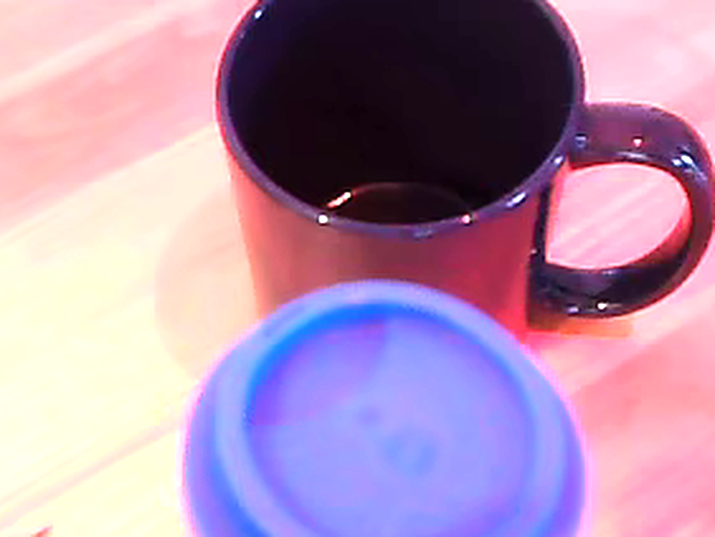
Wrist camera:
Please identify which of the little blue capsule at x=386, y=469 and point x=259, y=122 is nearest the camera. the little blue capsule at x=386, y=469
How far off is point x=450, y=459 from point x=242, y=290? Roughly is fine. 24 cm
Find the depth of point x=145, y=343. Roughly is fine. 32 cm
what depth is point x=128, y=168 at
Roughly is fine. 35 cm
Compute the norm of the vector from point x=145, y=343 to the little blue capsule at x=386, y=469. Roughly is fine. 24 cm
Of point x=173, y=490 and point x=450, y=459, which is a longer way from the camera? point x=173, y=490
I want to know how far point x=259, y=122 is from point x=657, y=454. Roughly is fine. 13 cm
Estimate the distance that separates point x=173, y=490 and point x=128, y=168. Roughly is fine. 11 cm
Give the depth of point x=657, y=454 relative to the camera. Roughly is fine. 30 cm
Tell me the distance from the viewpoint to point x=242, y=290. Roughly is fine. 33 cm
